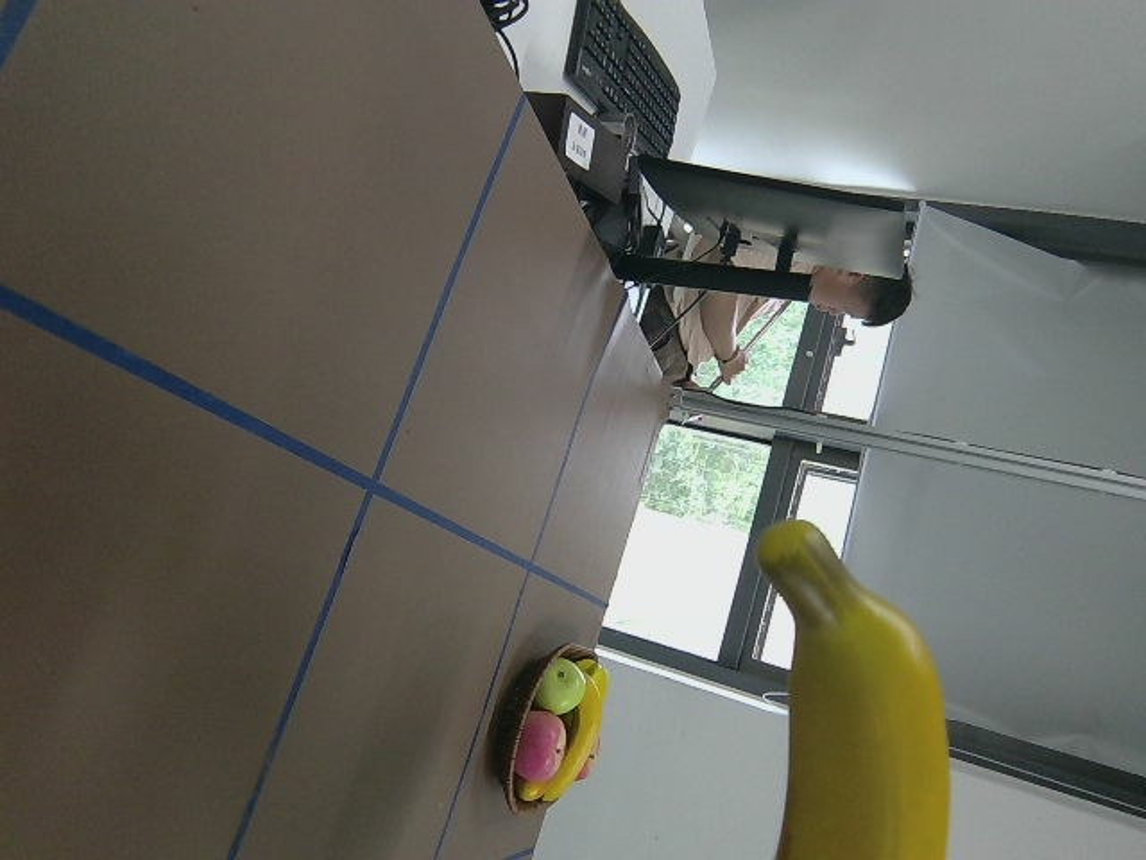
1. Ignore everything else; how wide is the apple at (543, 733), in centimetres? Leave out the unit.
5.8
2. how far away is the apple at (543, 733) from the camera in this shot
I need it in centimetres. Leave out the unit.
105.9
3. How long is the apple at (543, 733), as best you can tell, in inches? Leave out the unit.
3.2
